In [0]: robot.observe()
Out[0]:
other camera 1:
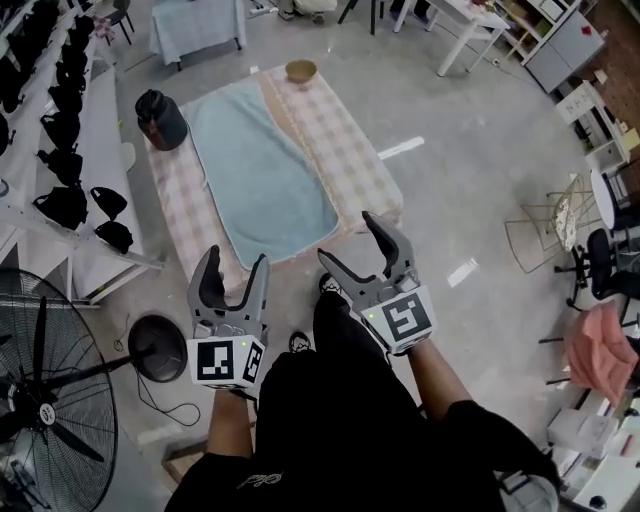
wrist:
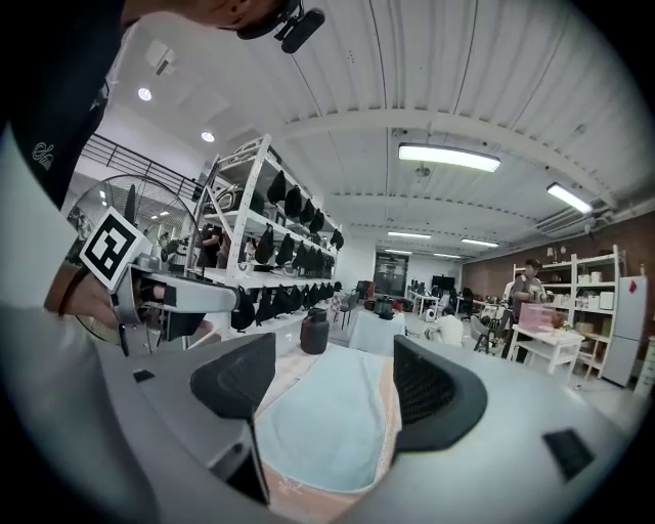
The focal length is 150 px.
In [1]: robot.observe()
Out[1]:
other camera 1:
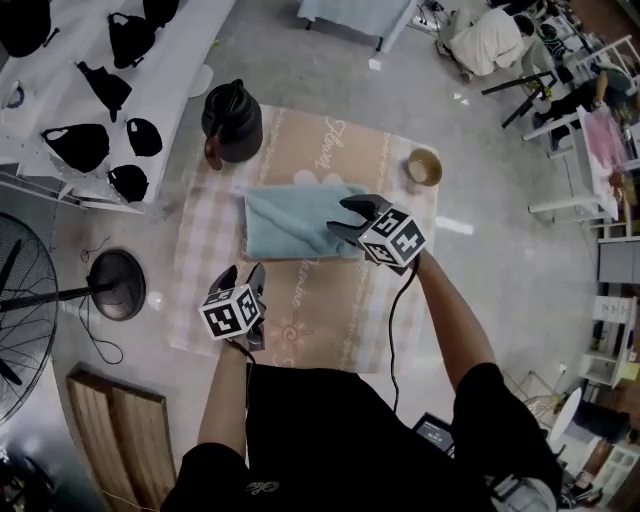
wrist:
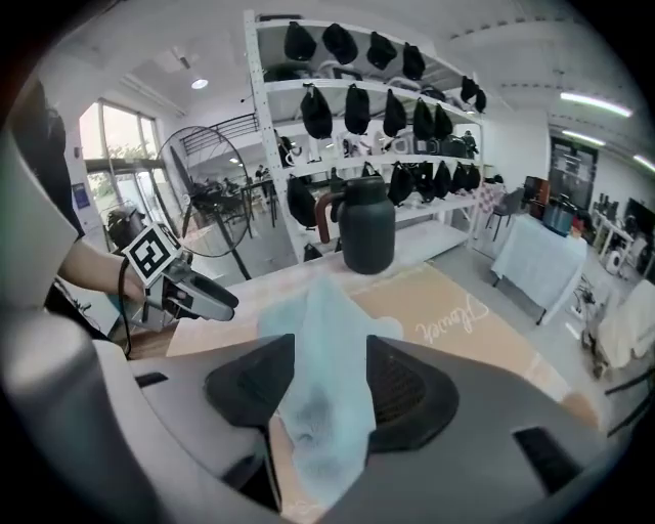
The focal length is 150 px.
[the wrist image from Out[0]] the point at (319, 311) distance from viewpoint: 2.4 ft
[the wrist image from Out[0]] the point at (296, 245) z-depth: 4.8 ft
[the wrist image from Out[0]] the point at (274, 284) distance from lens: 3.7 ft
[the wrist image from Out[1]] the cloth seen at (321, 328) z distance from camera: 0.9 ft
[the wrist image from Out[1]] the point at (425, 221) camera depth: 6.4 ft
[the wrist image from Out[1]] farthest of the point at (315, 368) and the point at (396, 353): The point at (315, 368)
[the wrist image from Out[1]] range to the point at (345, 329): 0.8 ft
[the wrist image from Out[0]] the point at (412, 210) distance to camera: 11.0 ft
